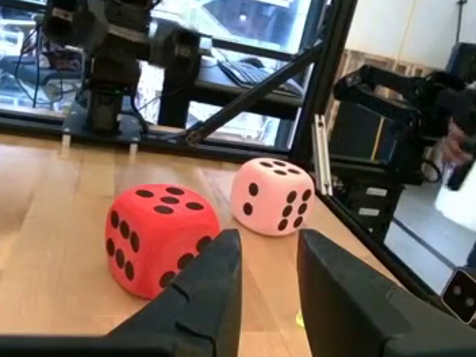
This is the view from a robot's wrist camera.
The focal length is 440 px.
finger-to-pink die at (272, 185) gap:
14 inches
